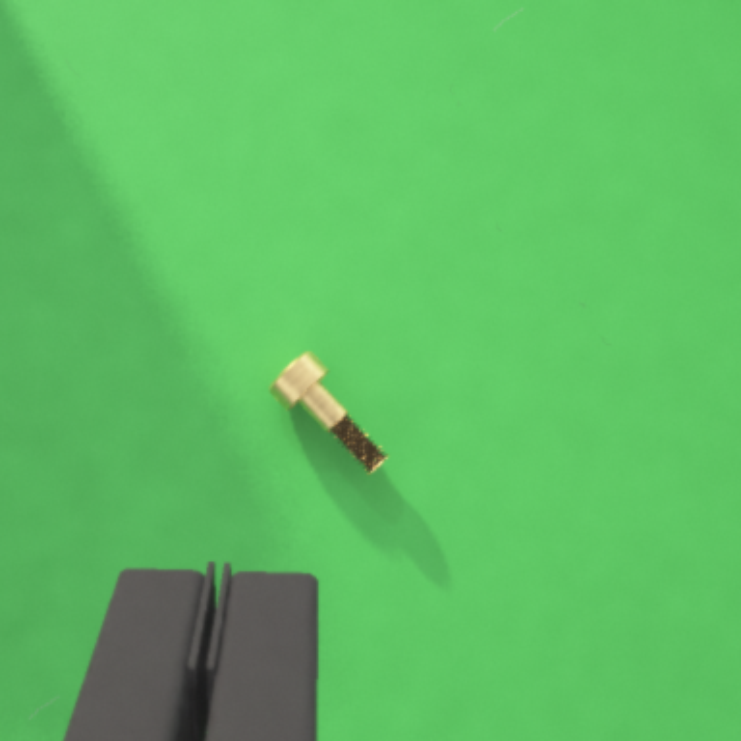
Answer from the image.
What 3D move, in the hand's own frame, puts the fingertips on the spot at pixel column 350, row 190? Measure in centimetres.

1.9 to the right, 1.3 up, 16.5 forward

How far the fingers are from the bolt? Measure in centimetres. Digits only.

13.1

